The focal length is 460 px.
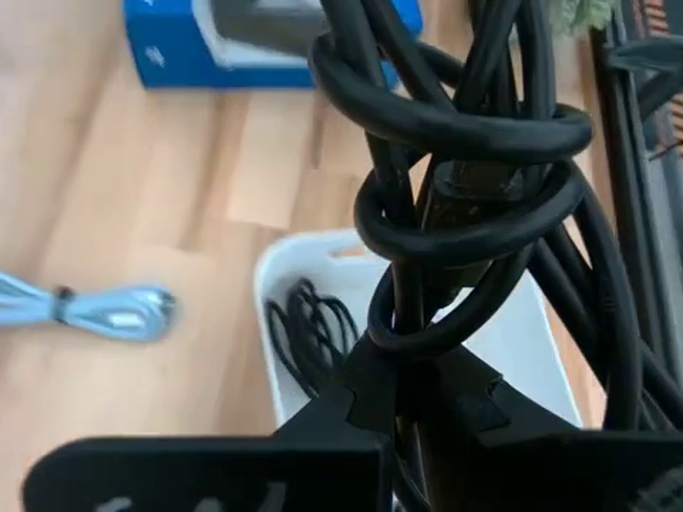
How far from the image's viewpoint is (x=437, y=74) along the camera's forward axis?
84 millimetres

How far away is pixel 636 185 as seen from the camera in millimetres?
354

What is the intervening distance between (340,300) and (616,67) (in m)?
0.332

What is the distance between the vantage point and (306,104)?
1.107ft

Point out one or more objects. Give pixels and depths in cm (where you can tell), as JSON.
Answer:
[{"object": "black USB-C cable", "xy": [457, 171]}, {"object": "white tray", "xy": [535, 356], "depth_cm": 23.3}]

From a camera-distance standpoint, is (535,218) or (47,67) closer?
(535,218)

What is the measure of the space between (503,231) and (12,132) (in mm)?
322

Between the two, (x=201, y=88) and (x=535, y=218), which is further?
(x=201, y=88)

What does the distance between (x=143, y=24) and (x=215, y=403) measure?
218mm

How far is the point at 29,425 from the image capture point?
0.235 meters

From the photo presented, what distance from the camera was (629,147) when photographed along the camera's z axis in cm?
36.8

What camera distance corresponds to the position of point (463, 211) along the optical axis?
0.080 metres

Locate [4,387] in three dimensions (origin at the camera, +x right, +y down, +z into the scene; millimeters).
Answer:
(-171, 67, 239)

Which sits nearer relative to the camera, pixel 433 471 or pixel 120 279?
pixel 433 471

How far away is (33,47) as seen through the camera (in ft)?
1.028

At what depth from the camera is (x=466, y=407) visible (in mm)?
66

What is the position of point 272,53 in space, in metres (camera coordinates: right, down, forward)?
(-0.046, -0.137, 0.313)
